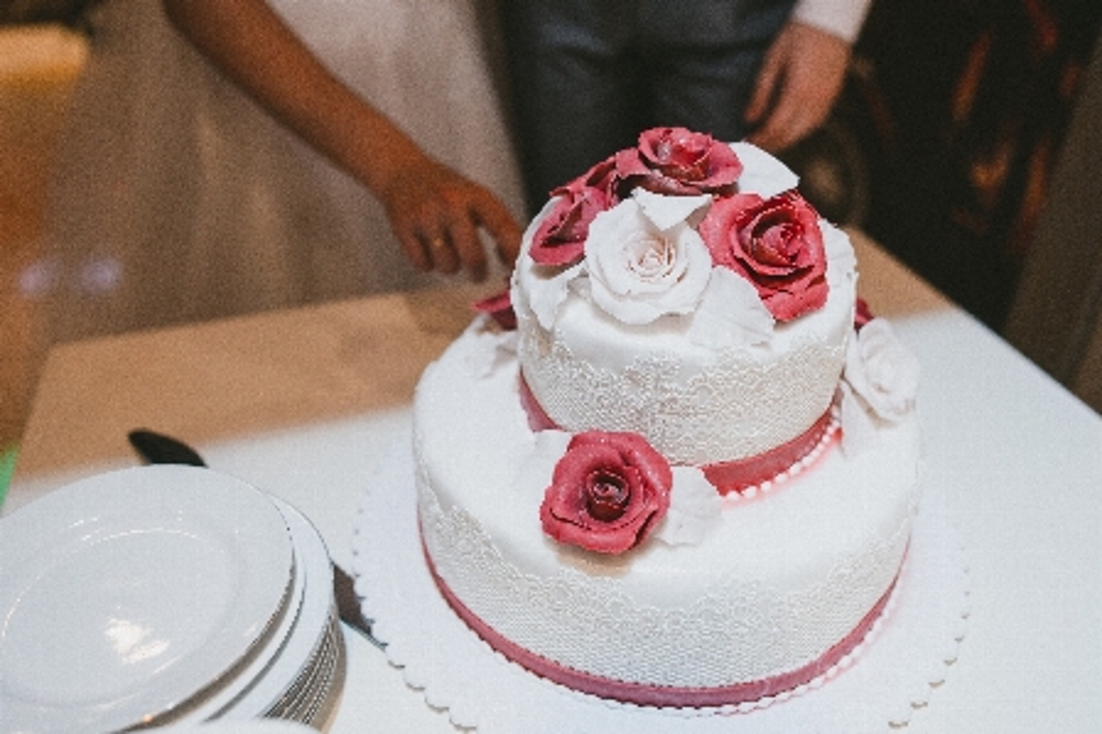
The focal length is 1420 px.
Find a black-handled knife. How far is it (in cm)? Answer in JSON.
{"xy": [190, 457], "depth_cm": 88.7}
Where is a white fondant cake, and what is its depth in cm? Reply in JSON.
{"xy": [661, 438], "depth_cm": 73.8}
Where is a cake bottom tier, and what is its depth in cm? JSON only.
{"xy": [656, 587], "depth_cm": 72.3}
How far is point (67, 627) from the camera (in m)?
0.71
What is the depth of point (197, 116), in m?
1.17
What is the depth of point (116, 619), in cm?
71.1
